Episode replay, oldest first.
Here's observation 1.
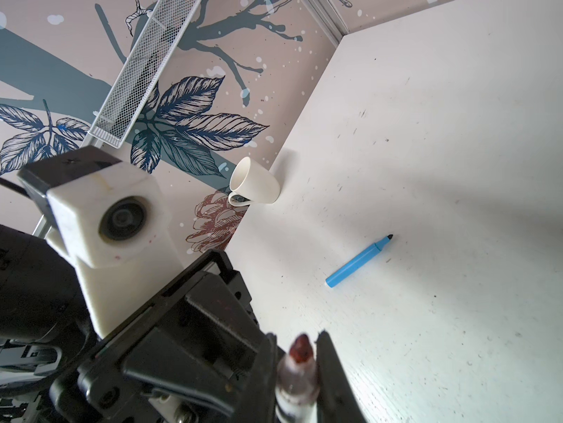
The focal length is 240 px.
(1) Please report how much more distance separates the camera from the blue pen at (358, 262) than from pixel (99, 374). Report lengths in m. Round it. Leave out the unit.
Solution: 0.23
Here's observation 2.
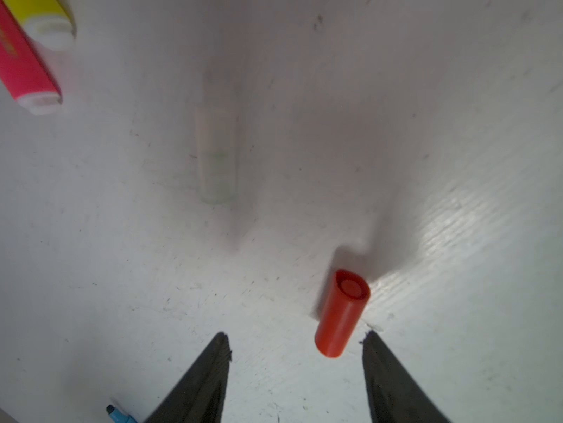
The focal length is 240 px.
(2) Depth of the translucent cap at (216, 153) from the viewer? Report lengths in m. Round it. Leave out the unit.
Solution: 0.11
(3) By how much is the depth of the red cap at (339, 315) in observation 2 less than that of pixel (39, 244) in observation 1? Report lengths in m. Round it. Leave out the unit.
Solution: 0.06
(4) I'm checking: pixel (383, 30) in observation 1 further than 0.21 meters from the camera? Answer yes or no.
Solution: yes
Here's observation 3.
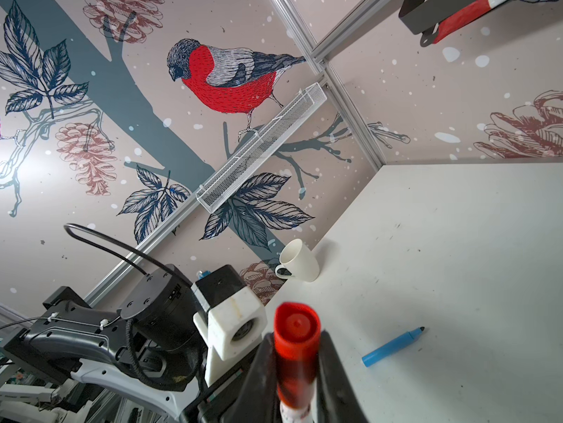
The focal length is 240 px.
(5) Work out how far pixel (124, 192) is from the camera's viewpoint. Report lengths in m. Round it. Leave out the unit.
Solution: 0.65
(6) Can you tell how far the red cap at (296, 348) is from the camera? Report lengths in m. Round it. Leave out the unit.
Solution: 0.07
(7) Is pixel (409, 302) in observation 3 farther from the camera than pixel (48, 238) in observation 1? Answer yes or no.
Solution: yes
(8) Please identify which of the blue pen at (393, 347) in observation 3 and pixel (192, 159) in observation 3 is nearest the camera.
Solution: blue pen at (393, 347) in observation 3
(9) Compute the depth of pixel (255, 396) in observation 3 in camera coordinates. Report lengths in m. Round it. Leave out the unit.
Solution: 0.06
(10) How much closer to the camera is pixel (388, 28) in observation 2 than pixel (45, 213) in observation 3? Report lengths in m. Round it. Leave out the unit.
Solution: 0.53
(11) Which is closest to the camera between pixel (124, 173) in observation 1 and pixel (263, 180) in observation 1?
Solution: pixel (124, 173) in observation 1
